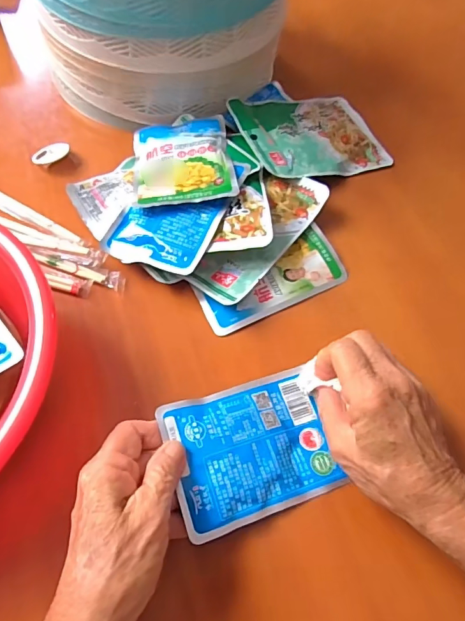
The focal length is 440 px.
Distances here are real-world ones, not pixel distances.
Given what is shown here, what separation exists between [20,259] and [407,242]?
1.052 feet

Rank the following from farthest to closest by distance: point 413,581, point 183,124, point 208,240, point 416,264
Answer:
point 183,124 → point 416,264 → point 208,240 → point 413,581

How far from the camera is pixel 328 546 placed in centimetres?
28.5

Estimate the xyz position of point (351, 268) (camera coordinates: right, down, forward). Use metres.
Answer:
(0.104, -0.037, 0.390)

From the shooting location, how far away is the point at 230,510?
0.28 meters

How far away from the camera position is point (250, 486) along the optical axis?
0.29 metres

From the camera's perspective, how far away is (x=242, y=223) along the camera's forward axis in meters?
0.36

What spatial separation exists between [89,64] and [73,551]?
0.40 meters

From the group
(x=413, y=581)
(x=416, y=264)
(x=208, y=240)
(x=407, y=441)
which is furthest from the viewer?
(x=416, y=264)

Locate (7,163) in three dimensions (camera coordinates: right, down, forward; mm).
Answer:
(-218, -142, 425)

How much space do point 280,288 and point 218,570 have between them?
210 mm

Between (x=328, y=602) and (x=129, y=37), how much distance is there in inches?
17.84

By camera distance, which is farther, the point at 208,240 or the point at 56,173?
the point at 56,173

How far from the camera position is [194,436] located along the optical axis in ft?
0.96

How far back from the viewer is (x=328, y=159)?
1.402ft

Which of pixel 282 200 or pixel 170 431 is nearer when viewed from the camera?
pixel 170 431

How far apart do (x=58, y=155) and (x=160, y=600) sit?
1.255 feet

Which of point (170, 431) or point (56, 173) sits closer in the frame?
point (170, 431)

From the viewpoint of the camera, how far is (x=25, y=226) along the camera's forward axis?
1.246ft

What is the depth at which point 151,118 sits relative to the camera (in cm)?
44.1

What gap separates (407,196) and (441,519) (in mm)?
301

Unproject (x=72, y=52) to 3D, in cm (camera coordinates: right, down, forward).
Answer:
(-14.8, -23.8, 41.0)

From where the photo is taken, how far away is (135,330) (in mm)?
349
